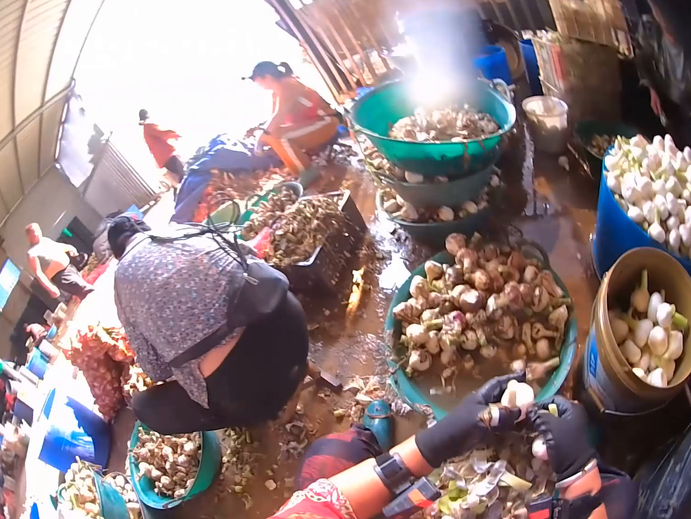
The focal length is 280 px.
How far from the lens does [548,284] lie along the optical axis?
585mm

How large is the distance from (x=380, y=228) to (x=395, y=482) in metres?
1.100

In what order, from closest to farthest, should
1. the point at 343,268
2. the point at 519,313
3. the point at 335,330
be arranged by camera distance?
the point at 519,313 → the point at 335,330 → the point at 343,268

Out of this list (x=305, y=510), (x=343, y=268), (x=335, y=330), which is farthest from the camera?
(x=343, y=268)

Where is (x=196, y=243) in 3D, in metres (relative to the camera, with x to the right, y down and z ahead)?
(-0.376, -0.045, 0.651)

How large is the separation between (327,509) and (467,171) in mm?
838

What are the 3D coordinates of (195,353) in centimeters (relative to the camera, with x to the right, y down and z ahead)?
(-34.9, 21.8, 57.2)

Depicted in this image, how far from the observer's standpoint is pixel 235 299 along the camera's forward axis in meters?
0.610

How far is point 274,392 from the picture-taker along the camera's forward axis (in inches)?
26.70

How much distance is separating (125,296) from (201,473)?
2.036 feet

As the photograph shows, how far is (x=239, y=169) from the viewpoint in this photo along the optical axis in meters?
2.312

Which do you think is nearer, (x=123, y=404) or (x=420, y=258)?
(x=420, y=258)

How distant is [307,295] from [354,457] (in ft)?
2.861

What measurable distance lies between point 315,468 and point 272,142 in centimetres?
177.1

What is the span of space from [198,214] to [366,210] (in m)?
1.529

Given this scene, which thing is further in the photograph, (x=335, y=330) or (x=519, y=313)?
(x=335, y=330)

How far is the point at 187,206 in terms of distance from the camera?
216.3 cm

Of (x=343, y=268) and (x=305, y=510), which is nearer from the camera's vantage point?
(x=305, y=510)

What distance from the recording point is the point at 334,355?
962mm

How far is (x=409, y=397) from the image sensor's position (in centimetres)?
59.4

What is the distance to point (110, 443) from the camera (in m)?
1.024

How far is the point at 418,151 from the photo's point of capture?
701mm

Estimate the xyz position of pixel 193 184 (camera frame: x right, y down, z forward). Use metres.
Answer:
(-1.314, -0.675, 2.174)
